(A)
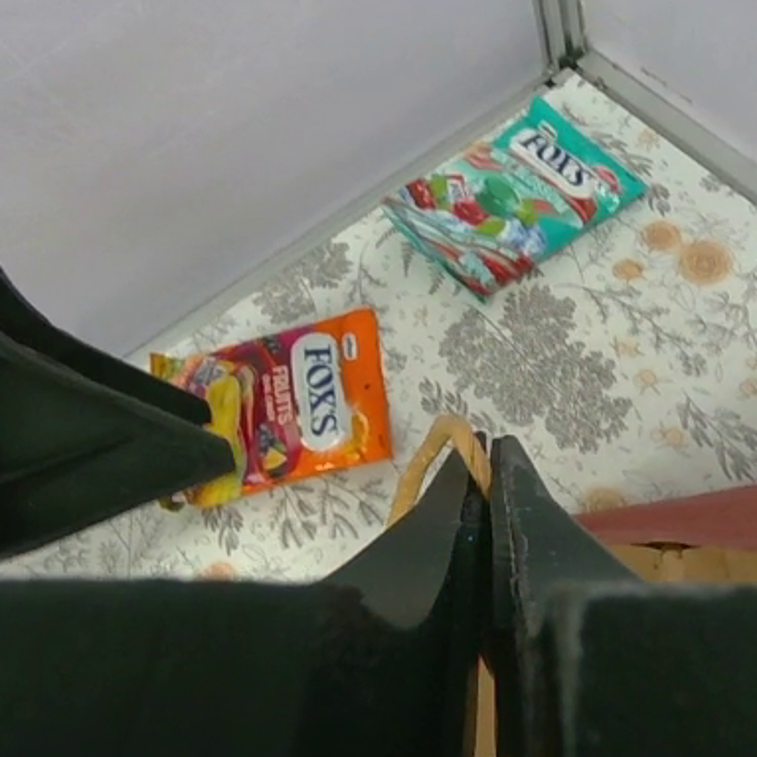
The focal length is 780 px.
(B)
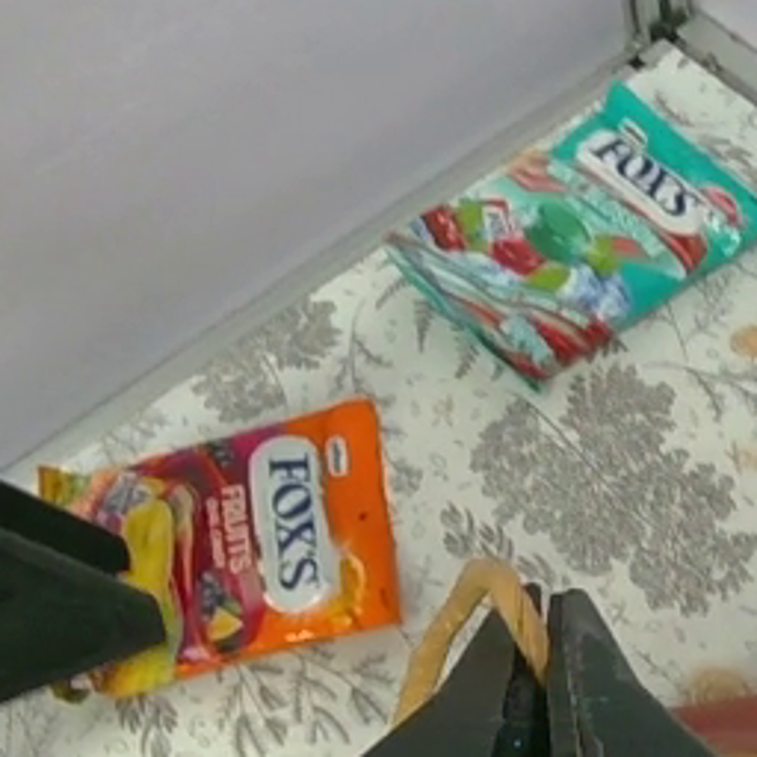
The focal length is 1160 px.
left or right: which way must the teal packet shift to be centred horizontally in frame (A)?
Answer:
left
